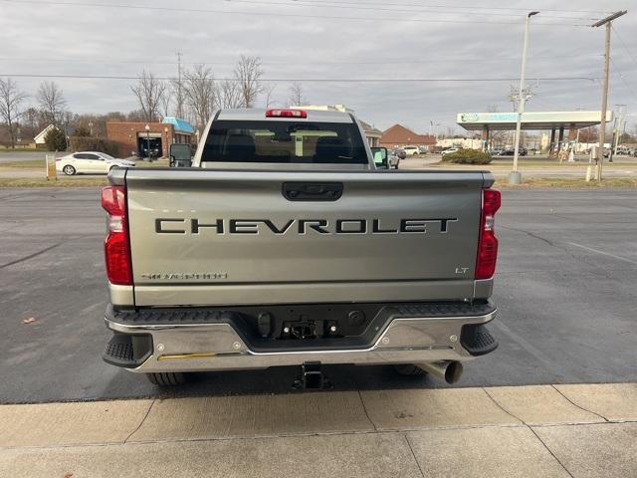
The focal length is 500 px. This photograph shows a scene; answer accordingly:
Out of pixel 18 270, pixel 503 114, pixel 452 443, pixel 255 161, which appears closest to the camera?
pixel 452 443

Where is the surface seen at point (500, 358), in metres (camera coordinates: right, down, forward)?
(1.60, 1.05, 4.36)

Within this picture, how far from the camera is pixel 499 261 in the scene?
8.00m

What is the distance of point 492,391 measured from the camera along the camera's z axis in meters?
3.74

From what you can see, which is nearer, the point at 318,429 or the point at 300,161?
the point at 318,429

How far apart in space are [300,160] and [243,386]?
2188 mm

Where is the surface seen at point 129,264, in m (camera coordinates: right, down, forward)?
(-0.98, 0.13, 2.57)

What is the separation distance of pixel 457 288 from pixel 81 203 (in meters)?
15.4

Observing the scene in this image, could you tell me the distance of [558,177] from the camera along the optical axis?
1214 inches

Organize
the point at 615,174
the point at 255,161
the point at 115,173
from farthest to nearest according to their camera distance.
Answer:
the point at 615,174 → the point at 255,161 → the point at 115,173

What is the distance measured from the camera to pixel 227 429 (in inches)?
126

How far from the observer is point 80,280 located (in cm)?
658

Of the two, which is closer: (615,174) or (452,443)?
(452,443)

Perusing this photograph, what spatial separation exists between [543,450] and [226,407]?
207 cm

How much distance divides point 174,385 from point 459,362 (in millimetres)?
2127

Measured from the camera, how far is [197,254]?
102 inches

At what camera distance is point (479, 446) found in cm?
302

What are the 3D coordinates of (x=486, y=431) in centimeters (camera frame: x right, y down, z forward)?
(108, 124, 318)

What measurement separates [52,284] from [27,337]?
1878 mm

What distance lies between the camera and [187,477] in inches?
106

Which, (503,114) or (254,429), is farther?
(503,114)

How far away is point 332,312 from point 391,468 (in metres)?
0.94

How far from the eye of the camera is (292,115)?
489cm
